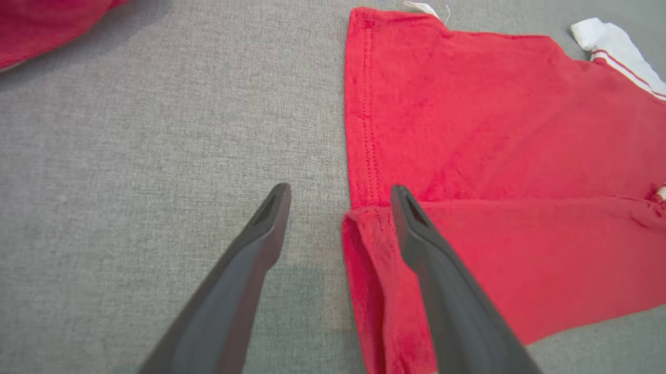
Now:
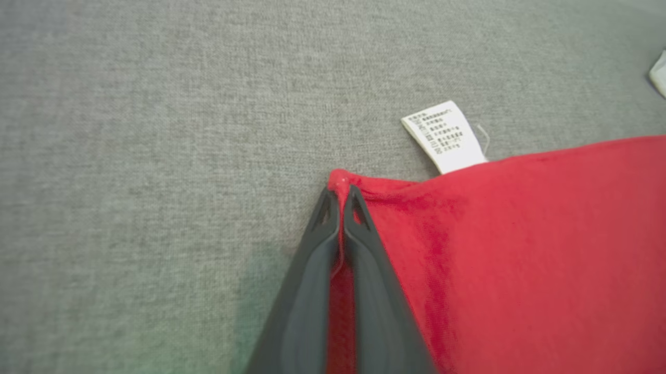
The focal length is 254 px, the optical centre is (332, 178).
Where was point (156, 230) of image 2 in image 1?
[286, 20]
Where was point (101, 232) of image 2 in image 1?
[263, 16]
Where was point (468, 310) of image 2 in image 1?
[424, 81]
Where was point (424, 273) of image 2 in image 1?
[404, 63]
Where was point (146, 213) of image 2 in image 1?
[282, 13]
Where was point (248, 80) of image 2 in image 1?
out of view
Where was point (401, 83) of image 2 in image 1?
out of view
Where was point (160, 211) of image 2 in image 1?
[287, 14]
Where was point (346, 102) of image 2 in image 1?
out of view
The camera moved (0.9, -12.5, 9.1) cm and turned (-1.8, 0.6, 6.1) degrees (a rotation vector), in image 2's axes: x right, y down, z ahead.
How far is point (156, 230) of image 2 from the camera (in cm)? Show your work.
Match in image 1: (286, 20)
Lens distortion: small
Corrected for the turn = (286, 20) rotated by (1.8, -0.6, -6.1) degrees = (265, 14)
Disparity in y = 14 - 230 = -216 px
Pixels from centre = 14 - 178 = -164 px
Depth = (focal length * move down - pixels from centre * move ahead) / disparity = (254 * (-12.5) - (-164) * 9.1) / (-216) = (-3175 - (-1492.4)) / (-216) = -1682.6 / (-216) = 7.8 cm
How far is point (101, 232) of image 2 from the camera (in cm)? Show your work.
Match in image 1: (263, 16)
Lens distortion: too large to triangulate
Depth ~ 7.2 cm
